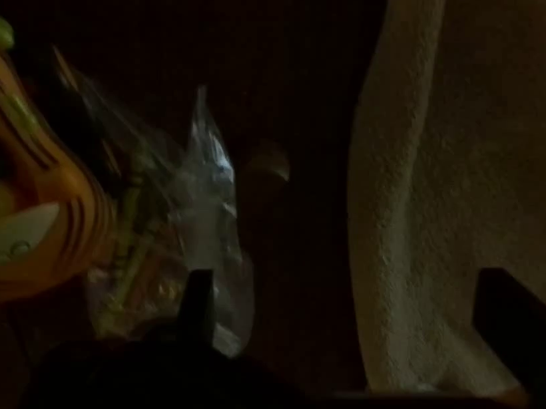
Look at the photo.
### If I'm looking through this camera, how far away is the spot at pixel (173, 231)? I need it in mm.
224 mm

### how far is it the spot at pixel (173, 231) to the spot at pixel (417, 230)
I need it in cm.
18.3 cm

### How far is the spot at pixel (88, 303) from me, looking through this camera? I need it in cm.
26.1 cm

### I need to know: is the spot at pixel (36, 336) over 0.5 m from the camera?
nope

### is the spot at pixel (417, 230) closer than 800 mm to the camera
yep

